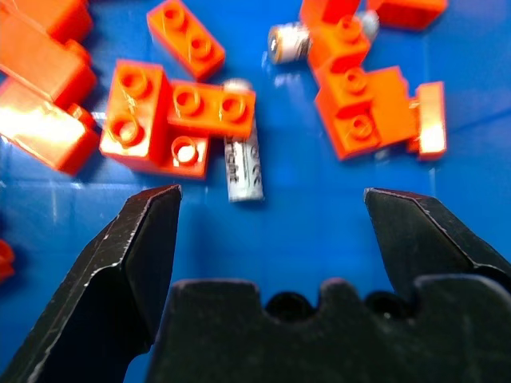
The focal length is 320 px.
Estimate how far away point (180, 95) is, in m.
0.107
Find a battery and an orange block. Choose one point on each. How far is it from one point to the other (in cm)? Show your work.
Battery: at (243, 169), depth ≈ 11.4 cm
Orange block: at (210, 108), depth ≈ 10.9 cm
Difference across the image ≈ 2.4 cm
Depth difference = 11.4 - 10.9 = 0.5 cm
Distance = √(difference across the image² + depth difference²) = √(2.4² + 0.5²) = 2.5 cm
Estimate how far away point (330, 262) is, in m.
0.126
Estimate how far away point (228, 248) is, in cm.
12.0
